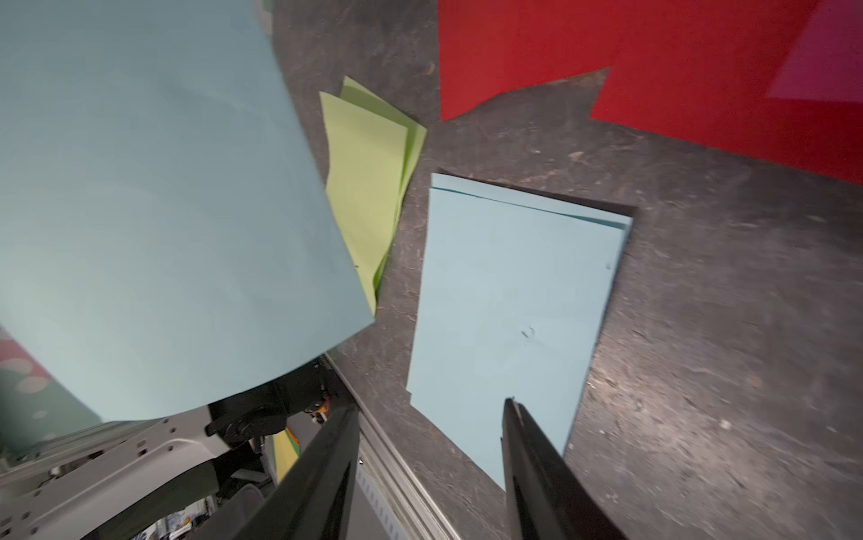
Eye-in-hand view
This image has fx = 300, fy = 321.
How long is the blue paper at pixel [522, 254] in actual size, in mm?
217
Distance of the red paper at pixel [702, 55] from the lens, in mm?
134
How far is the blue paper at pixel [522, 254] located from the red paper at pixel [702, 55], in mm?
123
